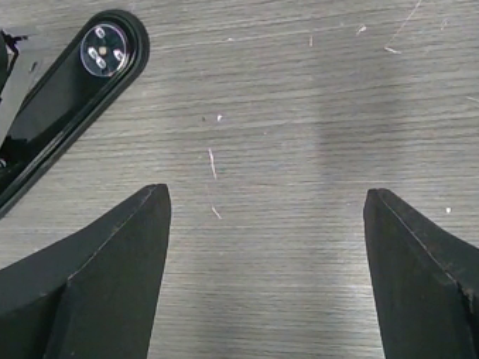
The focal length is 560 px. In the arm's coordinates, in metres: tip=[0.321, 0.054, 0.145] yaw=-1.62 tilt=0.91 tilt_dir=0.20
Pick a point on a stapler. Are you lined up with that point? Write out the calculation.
Stapler: pixel (0, 123)
Where the gripper would land if it went straight down: (348, 169)
Gap right in the picture ≈ -0.164 m
Gap up in the picture ≈ 0.022 m
Picture right, in the arm's axes = (cos(yaw), sin(yaw)) = (cos(-1.62), sin(-1.62)) = (-0.049, -0.999)
Picture up, in the arm's axes = (-sin(yaw), cos(yaw)) = (0.999, -0.049)
Move = gap right × picture right + gap up × picture up = -0.164 × (-0.049, -0.999) + 0.022 × (0.999, -0.049) = (0.030, 0.163) m
Goal = tip + move = (0.321, 0.054) + (0.030, 0.163) = (0.351, 0.217) m
Length of the move = √(0.030² + 0.163²) = 0.166 m
Lined up (within 0.02 m)? 0.166 ≥ 0.02, so no
